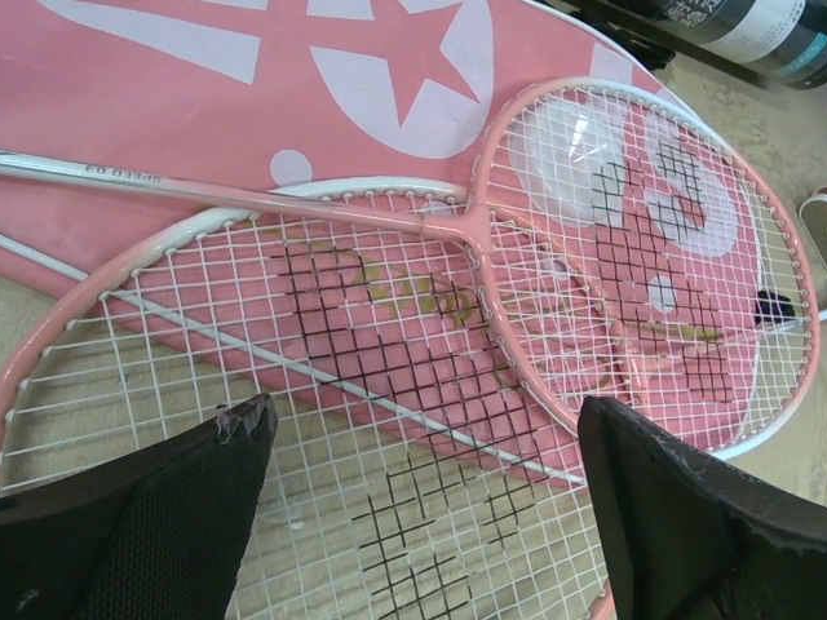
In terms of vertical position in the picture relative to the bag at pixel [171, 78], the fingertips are further down.
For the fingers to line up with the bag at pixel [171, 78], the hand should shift 0.093 meters left.
